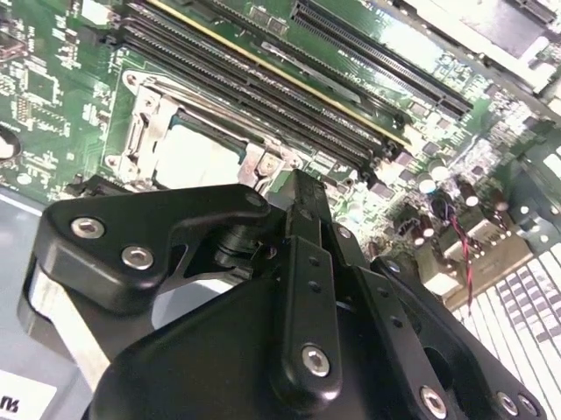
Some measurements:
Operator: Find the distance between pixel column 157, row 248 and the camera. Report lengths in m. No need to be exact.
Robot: approximately 0.08 m
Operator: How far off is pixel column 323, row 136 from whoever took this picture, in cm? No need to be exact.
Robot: approximately 18 cm
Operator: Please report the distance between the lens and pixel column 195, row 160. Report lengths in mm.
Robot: approximately 194 mm
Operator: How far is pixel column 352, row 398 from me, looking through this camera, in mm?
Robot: approximately 67 mm
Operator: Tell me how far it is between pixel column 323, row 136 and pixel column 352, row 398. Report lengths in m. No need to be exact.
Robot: approximately 0.14 m
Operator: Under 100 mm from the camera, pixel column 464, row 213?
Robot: no
